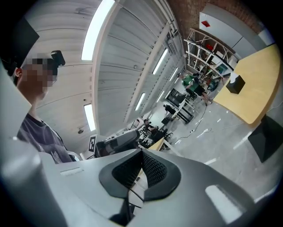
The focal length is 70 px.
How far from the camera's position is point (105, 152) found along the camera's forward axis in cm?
16.8

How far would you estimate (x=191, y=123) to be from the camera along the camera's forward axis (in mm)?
2365

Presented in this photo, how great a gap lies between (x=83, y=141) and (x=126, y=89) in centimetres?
308.7

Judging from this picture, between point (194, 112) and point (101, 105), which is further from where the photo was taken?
point (194, 112)

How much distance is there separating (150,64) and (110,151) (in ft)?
9.713

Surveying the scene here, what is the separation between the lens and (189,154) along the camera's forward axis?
48.49 inches

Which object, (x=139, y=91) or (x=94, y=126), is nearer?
(x=94, y=126)

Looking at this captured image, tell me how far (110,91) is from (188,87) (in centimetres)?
277.0

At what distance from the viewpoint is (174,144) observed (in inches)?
94.02

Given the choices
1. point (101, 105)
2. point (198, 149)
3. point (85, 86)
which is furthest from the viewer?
point (101, 105)

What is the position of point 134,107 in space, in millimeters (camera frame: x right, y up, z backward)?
(-403, 489, -3853)

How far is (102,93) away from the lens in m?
1.854

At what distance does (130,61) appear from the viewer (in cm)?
177.1

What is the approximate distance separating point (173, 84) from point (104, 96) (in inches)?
205.30

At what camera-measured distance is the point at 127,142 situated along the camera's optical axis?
16.6 cm

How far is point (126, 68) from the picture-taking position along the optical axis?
1.879m

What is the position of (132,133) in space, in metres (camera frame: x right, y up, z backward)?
(-0.024, -0.046, -0.171)

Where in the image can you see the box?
[237,84]
